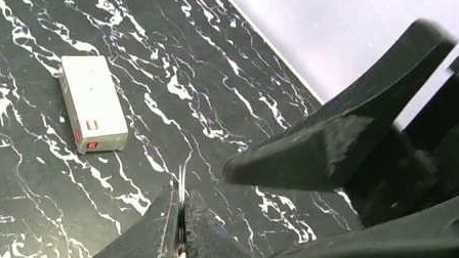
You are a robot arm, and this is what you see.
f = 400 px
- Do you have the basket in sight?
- no
- Point to the white box, then give the depth in millimeters.
- (93, 101), 457 millimetres
